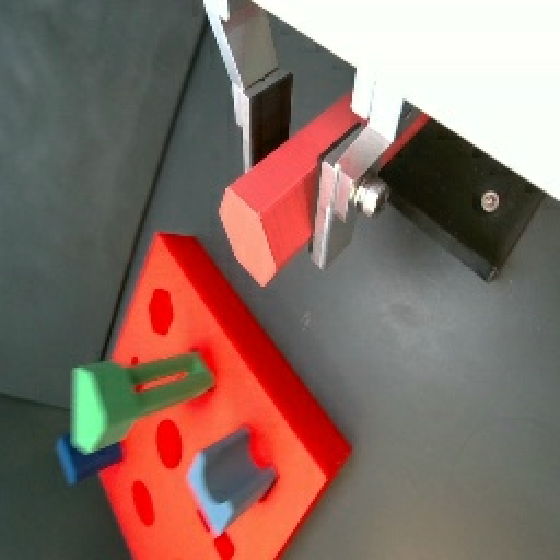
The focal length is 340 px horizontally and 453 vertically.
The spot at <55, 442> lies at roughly 46.3 centimeters from the camera.
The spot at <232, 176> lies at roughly 34.6 centimeters from the camera.
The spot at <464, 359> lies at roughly 23.3 centimeters from the camera.
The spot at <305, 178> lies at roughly 12.9 centimeters from the camera.
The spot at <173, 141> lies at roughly 39.4 centimeters from the camera.
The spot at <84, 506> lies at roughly 43.0 centimeters from the camera.
